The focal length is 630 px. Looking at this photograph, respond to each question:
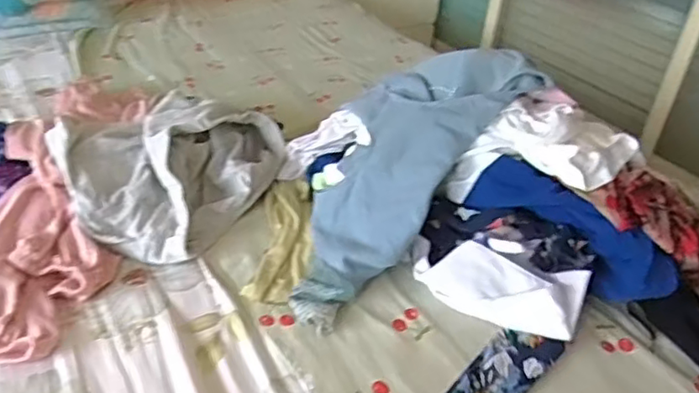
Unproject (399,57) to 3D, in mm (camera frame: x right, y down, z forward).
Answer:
(130, -361, 1646)

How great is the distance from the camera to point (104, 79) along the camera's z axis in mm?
1307

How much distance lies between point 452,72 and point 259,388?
0.55m

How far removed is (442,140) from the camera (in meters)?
0.88

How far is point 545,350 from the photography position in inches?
29.82

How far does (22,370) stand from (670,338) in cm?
79.0

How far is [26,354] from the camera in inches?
27.03

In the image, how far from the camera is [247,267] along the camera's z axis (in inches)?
33.37

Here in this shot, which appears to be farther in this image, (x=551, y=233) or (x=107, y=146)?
(x=107, y=146)

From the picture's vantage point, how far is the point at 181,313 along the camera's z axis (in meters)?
0.77

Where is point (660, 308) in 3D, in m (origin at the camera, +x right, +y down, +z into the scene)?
(0.422, 0.152, 0.860)

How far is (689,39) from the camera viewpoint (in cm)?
173.1

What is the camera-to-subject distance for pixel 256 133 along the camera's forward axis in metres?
1.07

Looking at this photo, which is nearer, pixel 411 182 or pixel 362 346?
pixel 362 346

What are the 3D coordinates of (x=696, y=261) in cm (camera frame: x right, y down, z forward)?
(43.8, 8.2, 80.1)

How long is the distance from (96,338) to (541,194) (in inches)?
22.49

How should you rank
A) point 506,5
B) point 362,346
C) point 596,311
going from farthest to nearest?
point 506,5
point 596,311
point 362,346

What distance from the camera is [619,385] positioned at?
2.455 ft

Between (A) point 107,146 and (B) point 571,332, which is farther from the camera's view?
(A) point 107,146

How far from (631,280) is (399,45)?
103.6 centimetres

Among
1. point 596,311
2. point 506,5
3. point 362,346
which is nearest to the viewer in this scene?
point 362,346

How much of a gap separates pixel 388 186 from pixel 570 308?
0.916 feet

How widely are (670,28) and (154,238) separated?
62.01 inches
